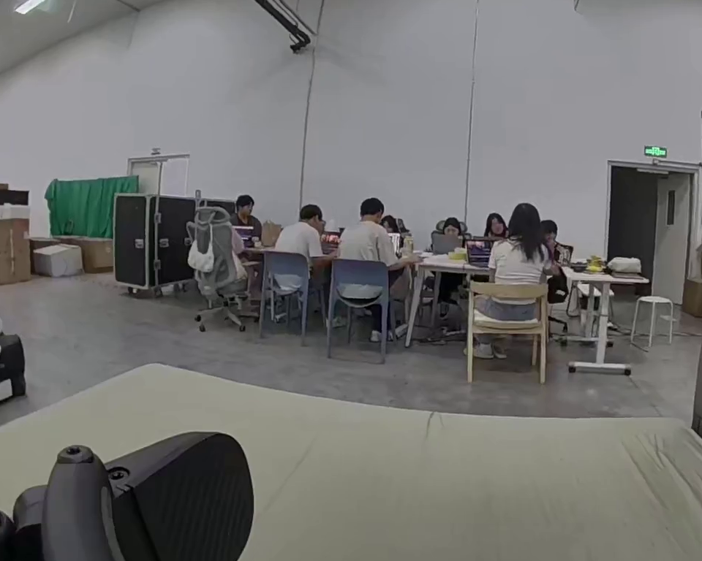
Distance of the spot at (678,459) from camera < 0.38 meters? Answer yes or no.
no
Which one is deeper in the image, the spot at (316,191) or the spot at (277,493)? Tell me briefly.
Farther: the spot at (316,191)
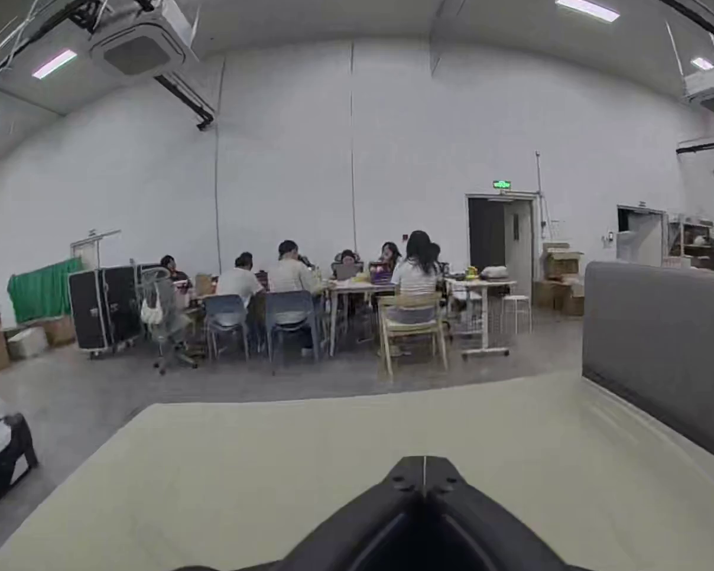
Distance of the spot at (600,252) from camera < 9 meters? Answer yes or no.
yes
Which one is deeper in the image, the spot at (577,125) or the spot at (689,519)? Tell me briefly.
Farther: the spot at (577,125)
